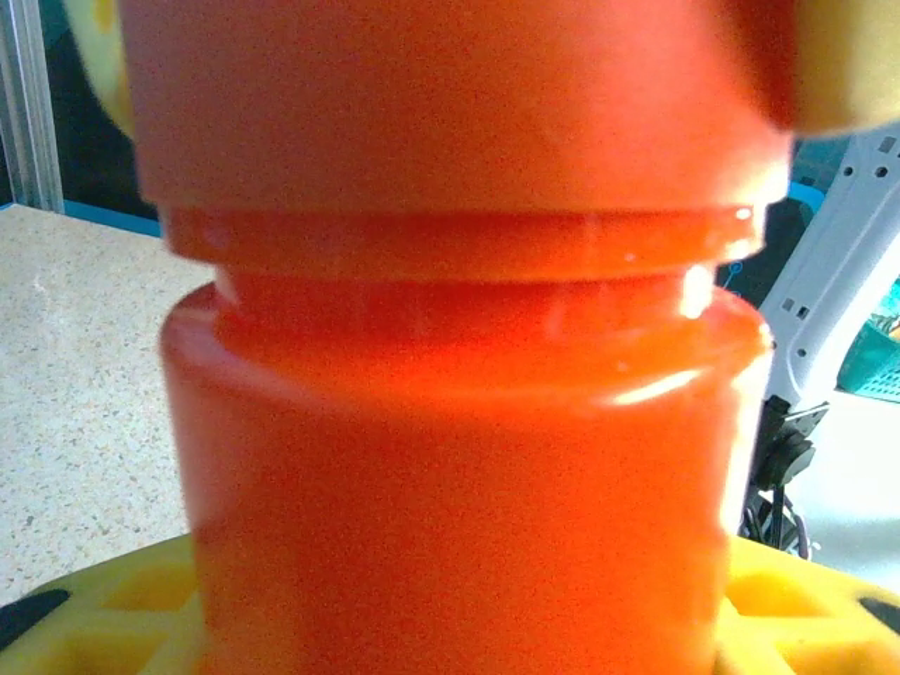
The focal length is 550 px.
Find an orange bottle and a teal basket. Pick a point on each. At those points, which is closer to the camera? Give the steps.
Orange bottle: pixel (464, 376), depth ≈ 4.5 cm
Teal basket: pixel (869, 371), depth ≈ 73.1 cm
Depths: 4.5 < 73.1
Closer to the camera: orange bottle
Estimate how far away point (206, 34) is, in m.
0.042
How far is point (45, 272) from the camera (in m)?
0.547
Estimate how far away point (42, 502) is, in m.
0.343
